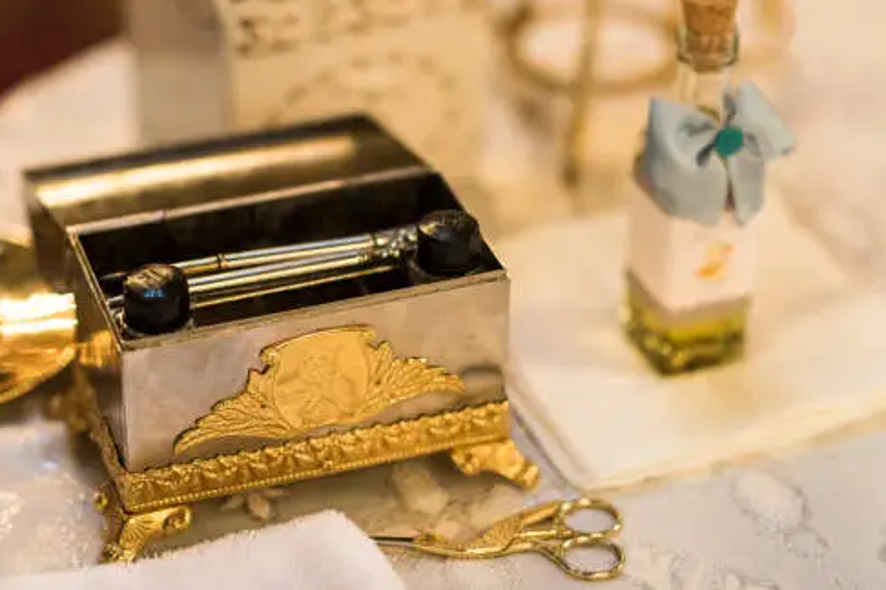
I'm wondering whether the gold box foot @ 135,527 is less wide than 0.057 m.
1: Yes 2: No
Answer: 1: Yes
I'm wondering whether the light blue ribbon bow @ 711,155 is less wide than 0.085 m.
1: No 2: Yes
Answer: 2: Yes
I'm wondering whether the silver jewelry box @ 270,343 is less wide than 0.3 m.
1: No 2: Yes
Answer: 2: Yes
